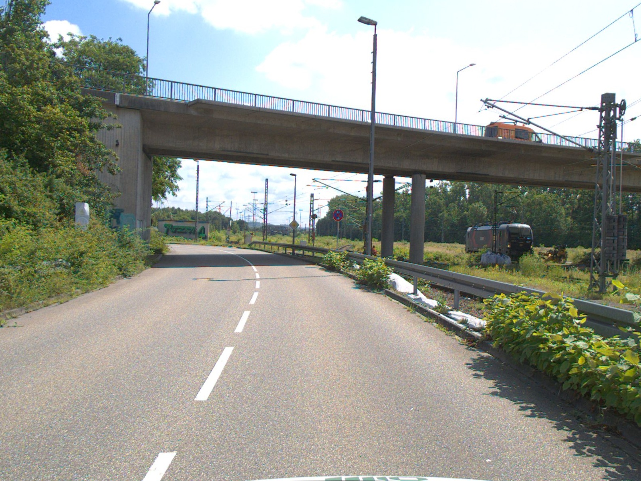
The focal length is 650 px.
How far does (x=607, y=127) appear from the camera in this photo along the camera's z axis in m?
23.1

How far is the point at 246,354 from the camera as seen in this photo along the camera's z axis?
27.6ft

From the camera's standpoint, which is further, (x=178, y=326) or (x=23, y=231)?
(x=23, y=231)

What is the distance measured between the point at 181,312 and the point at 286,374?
6.51 meters

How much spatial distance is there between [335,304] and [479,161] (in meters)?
35.0

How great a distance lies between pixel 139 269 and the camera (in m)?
26.1

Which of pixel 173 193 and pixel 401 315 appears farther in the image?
pixel 173 193

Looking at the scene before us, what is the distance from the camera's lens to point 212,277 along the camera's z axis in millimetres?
23857

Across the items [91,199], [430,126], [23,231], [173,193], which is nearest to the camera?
[23,231]

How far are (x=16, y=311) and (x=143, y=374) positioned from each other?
6365 millimetres

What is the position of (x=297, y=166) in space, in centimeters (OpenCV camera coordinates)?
(-179, -532, 4919)

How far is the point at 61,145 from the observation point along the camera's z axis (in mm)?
25118

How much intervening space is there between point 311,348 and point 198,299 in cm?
735

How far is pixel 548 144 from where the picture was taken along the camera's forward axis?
43.8 meters

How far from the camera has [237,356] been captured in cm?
828

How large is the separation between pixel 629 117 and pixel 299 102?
64.6ft

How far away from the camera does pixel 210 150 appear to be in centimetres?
3760

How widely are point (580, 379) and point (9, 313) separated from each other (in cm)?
1035

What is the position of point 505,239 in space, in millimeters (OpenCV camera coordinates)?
(18723, -121, 64792)

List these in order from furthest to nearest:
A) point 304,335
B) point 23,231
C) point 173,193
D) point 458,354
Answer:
point 173,193 > point 23,231 > point 304,335 > point 458,354

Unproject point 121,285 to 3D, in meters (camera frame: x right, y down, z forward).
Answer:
(-6.07, 1.32, 19.97)

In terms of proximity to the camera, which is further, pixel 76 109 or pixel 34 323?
pixel 76 109

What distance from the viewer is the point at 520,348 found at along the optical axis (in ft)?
25.7
